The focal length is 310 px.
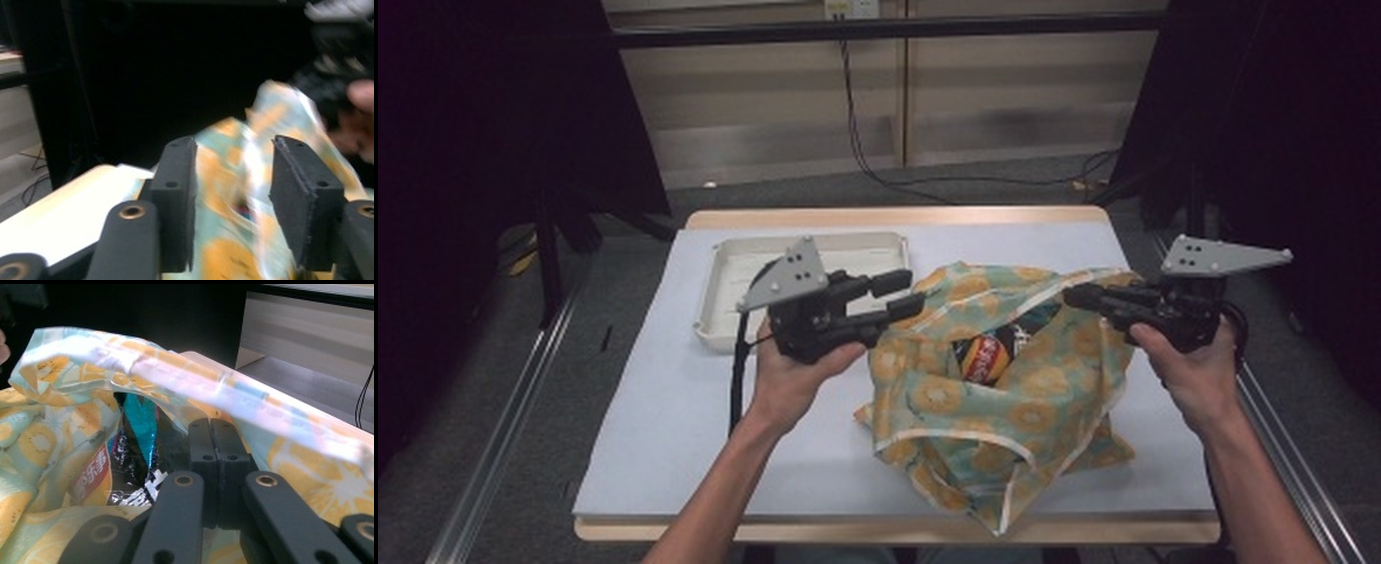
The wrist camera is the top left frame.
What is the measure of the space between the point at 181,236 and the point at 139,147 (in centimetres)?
151.4

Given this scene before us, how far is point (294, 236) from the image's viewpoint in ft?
0.277

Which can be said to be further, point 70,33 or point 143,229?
point 70,33

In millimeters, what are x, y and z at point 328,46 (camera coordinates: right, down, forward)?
(140, -92, 296)

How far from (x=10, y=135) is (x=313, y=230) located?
1.892 meters

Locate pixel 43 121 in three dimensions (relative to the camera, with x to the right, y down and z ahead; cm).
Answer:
(-62.2, -8.0, 137.8)

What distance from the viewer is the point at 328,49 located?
298 mm

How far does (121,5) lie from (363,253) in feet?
4.850

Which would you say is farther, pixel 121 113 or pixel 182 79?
pixel 121 113

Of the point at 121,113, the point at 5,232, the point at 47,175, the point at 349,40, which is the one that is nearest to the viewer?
the point at 349,40

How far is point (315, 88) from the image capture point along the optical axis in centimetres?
29.3

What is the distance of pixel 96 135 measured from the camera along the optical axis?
5.151 feet

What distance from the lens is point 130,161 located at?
1.642 metres

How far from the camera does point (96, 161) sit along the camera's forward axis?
1.600 meters

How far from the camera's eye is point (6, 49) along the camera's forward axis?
1.837 metres

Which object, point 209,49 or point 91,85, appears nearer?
point 209,49

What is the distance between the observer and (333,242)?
7.6cm

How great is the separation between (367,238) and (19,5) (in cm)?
139.4

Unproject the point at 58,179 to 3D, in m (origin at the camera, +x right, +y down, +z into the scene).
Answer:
(-0.623, 0.196, 1.544)

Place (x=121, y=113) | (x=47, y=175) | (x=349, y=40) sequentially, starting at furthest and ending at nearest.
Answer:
1. (x=47, y=175)
2. (x=121, y=113)
3. (x=349, y=40)

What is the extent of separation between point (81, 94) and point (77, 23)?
308 mm

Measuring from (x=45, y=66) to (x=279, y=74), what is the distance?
3.147ft

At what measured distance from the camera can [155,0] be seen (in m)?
1.237
